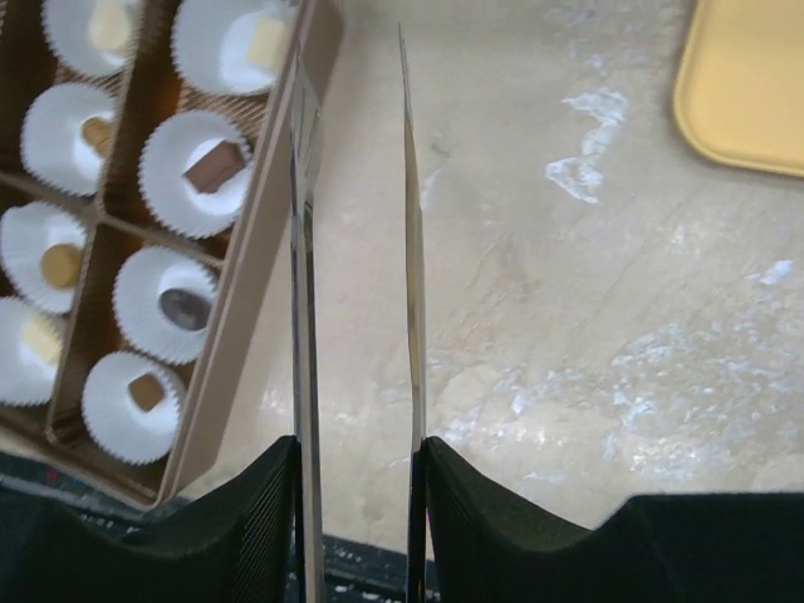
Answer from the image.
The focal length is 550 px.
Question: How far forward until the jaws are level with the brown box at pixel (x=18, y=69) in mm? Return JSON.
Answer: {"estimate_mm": 272}

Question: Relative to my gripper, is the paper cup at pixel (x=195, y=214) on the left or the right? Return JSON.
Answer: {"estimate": "left"}

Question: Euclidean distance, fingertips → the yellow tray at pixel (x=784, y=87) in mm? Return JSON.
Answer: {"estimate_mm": 280}

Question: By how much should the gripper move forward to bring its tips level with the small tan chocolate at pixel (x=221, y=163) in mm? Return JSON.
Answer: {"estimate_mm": 219}

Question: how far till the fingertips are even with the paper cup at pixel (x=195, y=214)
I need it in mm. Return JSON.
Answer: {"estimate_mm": 213}

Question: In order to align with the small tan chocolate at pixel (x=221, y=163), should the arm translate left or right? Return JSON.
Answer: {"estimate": "left"}

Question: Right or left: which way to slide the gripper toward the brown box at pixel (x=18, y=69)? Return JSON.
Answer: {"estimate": "left"}

